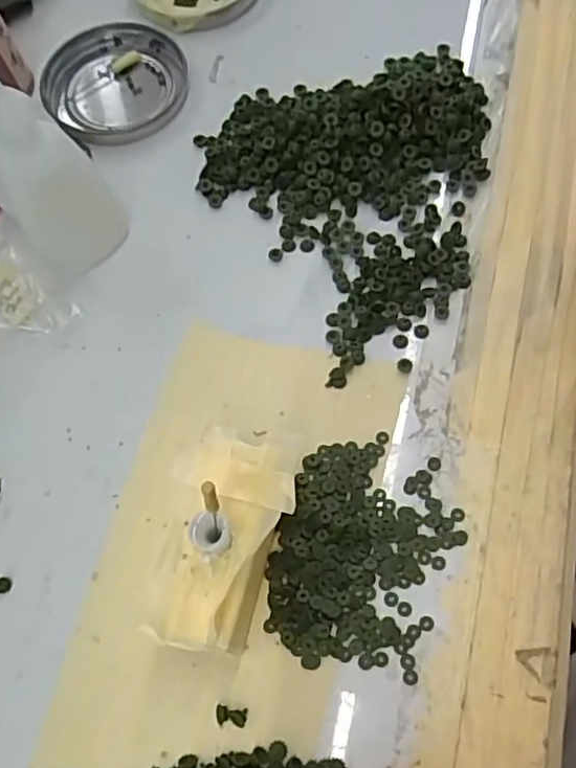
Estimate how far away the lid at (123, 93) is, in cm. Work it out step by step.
Edge pixels: (39, 84), (188, 84)
True span ≈ 8.3 cm
Span in pixels = 188 − 39 = 149 px
Focal length ≈ 620 px
Depth = focal length × true span ÷ span in pixels = 620 × 8.3 ÷ 149 = 34.5 cm
